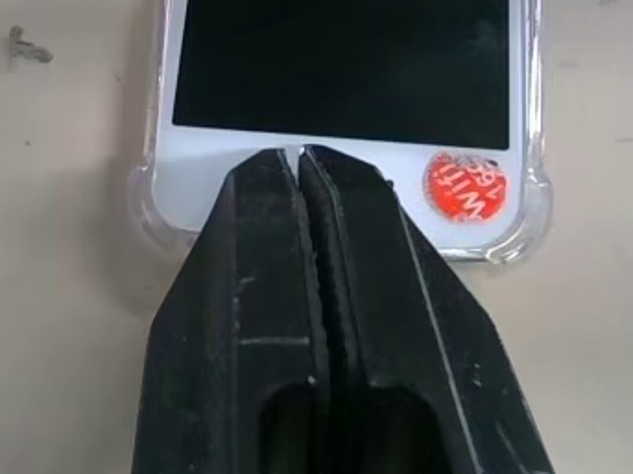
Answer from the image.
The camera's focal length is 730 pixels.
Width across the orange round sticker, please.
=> Around 1.4 cm, I'd say.
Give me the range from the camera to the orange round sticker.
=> The depth is 11.1 cm.
